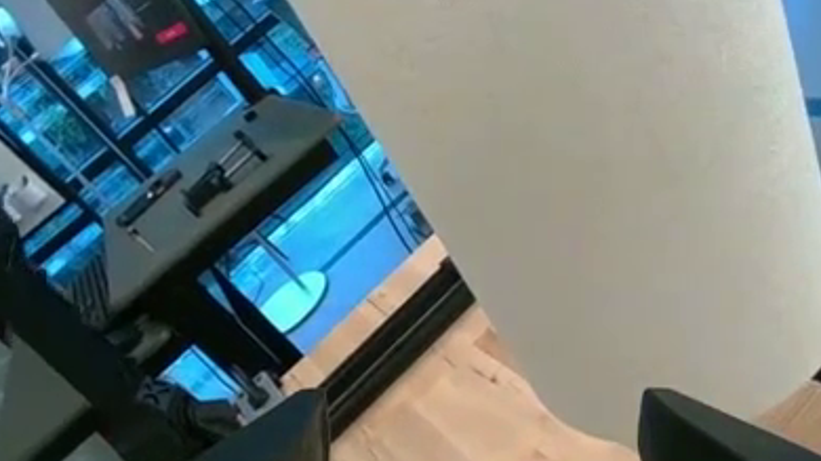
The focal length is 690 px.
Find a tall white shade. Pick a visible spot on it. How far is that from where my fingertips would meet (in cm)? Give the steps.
Where the fingertips would meet: pixel (498, 416), depth ≈ 10.9 cm
Tall white shade: pixel (588, 152), depth ≈ 21.2 cm
Forward = object depth − fingertip depth = 21.2 − 10.9 = 10.3 cm
Right of the fingertips ≈ 3.8 cm
Down from the fingertips ≈ -6.4 cm
Total distance = √(forward² + right² + down²) = √(10.3² + 3.8² + (-6.4)²) = 12.7 cm
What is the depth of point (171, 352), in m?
1.097
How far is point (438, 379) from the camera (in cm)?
70.6
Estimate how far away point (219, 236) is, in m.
1.055
